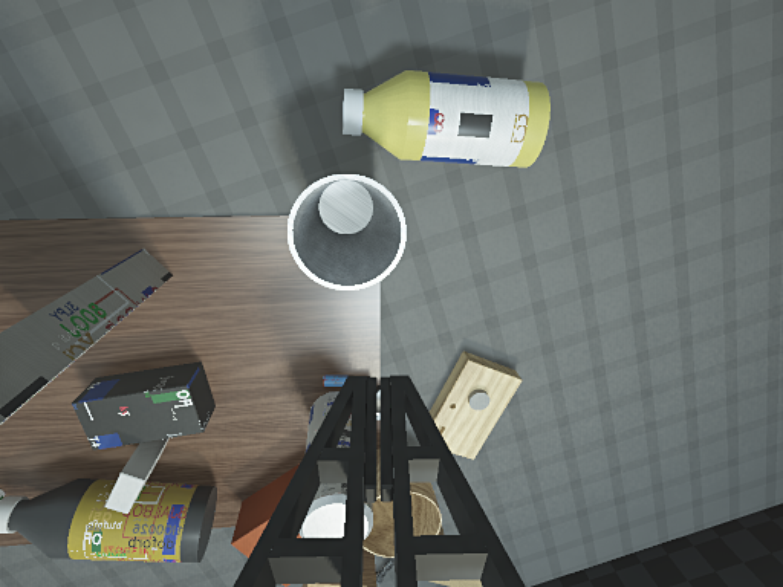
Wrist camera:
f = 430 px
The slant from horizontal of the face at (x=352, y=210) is 0°.
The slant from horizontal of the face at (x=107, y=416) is 0°.
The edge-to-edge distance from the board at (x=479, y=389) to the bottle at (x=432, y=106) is 6.9 inches.
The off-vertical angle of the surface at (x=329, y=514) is 90°.
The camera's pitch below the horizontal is 69°.
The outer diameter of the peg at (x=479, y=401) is 0.8 inches.
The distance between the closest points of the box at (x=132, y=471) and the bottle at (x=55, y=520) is 0.5 inches.
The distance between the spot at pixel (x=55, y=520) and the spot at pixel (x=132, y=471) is 3.6 inches.
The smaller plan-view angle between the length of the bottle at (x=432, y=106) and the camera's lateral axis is 4°.
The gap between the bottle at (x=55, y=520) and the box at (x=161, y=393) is 2.0 inches.
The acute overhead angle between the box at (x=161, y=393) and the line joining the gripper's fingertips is 7°.
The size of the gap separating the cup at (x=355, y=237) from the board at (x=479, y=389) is 5.9 inches.
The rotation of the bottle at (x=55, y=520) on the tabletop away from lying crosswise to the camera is 10°.
